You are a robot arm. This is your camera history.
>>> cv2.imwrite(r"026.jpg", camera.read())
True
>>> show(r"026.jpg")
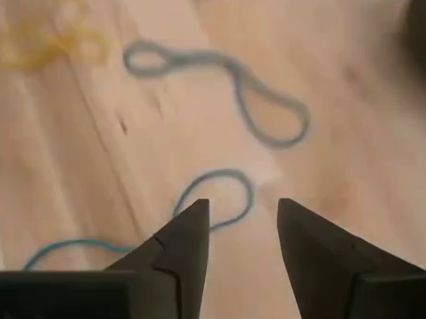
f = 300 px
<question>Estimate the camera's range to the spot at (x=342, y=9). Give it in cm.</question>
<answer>23.7</answer>
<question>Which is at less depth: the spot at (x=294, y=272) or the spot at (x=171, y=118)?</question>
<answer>spot at (x=294, y=272)</answer>
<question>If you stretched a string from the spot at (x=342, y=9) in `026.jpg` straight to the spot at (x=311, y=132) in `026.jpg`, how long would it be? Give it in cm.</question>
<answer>11.0</answer>
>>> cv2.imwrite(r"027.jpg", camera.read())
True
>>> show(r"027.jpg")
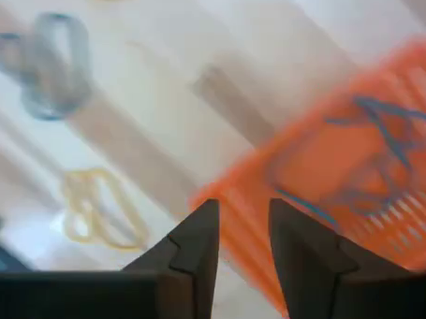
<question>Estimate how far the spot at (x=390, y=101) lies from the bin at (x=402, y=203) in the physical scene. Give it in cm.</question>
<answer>7.5</answer>
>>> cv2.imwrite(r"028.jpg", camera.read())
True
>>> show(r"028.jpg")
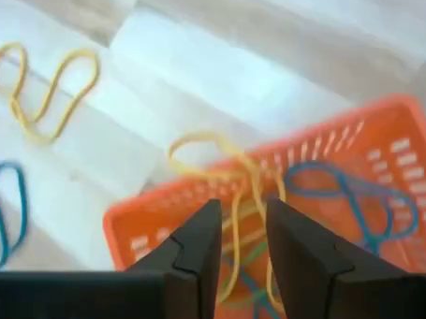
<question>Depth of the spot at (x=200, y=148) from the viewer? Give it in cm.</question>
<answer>20.3</answer>
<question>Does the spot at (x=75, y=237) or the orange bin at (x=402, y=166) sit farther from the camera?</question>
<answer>spot at (x=75, y=237)</answer>
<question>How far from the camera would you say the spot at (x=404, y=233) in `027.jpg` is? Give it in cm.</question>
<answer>20.7</answer>
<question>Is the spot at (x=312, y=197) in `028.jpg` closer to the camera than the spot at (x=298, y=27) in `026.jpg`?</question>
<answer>Yes</answer>
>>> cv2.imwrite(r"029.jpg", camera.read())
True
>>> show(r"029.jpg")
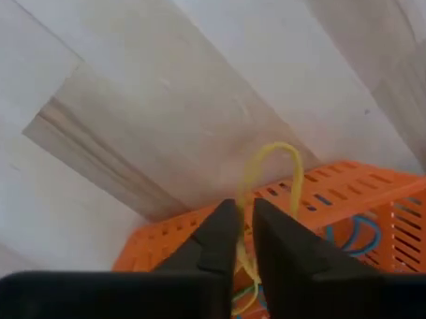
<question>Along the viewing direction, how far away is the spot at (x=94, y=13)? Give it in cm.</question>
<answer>12.4</answer>
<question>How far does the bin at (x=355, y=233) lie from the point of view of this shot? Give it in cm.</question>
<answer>18.2</answer>
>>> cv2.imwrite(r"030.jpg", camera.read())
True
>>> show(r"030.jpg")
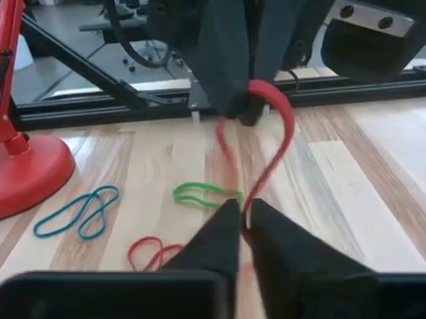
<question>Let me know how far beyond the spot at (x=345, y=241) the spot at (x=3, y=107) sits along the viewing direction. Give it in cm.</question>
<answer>9.3</answer>
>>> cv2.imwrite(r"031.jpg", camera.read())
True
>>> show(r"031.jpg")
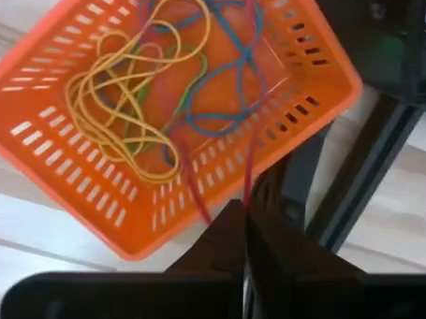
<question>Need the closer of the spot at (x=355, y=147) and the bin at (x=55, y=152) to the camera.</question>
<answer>bin at (x=55, y=152)</answer>
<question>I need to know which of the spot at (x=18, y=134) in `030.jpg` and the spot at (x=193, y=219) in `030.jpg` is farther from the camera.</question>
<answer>spot at (x=18, y=134) in `030.jpg`</answer>
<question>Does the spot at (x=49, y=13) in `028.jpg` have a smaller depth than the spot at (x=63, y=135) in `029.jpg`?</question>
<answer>No</answer>
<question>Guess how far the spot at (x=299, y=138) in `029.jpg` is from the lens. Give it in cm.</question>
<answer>16.2</answer>
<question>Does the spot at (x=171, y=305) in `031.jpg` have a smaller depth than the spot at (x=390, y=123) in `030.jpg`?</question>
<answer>Yes</answer>
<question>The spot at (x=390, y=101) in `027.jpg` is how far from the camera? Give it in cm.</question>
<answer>20.3</answer>
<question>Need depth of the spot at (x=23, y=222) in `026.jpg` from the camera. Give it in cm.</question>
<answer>18.6</answer>
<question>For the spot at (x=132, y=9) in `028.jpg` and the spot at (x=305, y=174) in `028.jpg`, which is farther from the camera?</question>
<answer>spot at (x=132, y=9) in `028.jpg`</answer>
